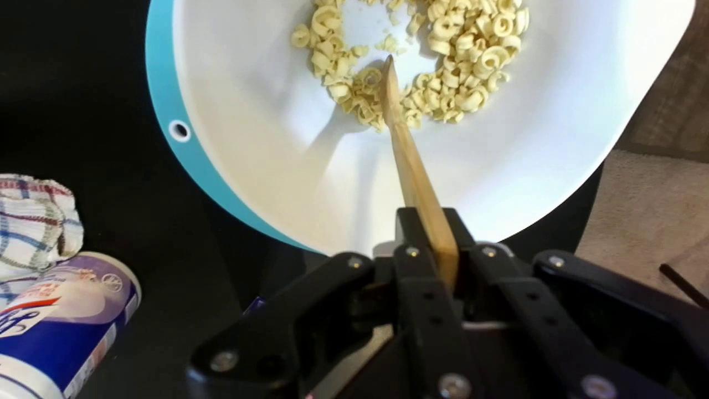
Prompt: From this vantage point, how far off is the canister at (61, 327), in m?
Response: 0.395 metres

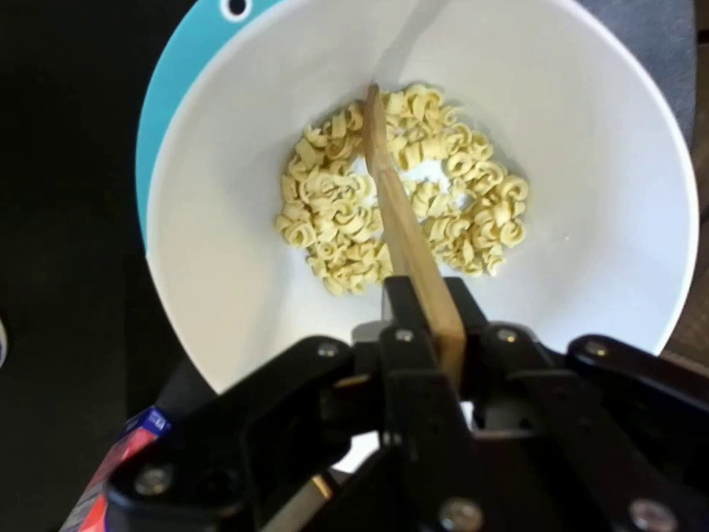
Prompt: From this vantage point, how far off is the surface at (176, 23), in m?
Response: 0.397 metres

